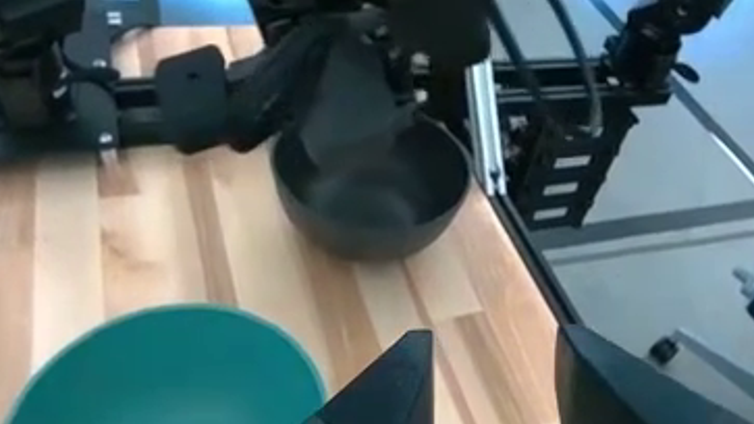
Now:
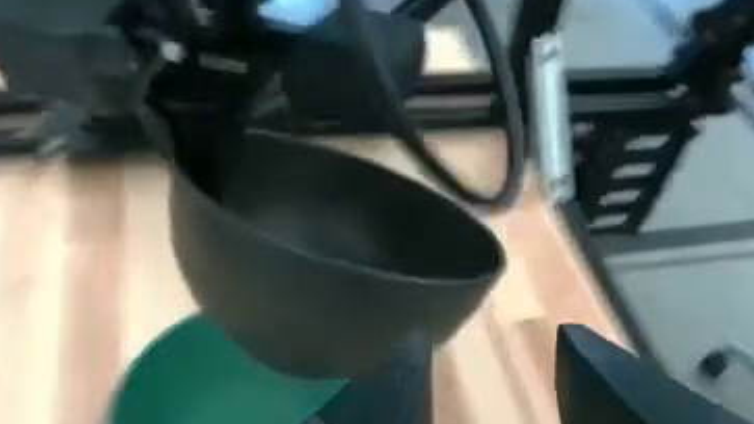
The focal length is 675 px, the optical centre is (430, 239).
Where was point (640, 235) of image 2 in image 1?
[583, 228]
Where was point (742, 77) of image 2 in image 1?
[675, 66]
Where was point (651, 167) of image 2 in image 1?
[588, 158]
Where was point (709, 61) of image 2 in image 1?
[645, 51]
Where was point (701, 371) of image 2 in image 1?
[650, 358]
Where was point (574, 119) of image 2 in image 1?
[507, 112]
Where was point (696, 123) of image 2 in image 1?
[633, 113]
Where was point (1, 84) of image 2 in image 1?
out of view
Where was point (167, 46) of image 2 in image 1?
moved
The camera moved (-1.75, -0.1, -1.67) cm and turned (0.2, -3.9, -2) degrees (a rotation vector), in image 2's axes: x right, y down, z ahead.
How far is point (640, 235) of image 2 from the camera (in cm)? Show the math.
Same point in image 1: (583, 228)
Lens distortion: small
Without the rotation = (583, 228) rotated by (-0.2, 3.9, 2) degrees = (632, 236)
Shift in x = 632 - 640 = -8 px, too small to triangulate
Estimated depth ~ 187.7 cm
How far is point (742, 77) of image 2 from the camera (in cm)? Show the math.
Same point in image 1: (675, 66)
Lens distortion: small
Without the rotation = (675, 66) rotated by (-0.2, 3.9, 2) degrees = (734, 73)
Shift in x = 734 - 742 = -8 px, too small to triangulate
Estimated depth ~ 74.3 cm
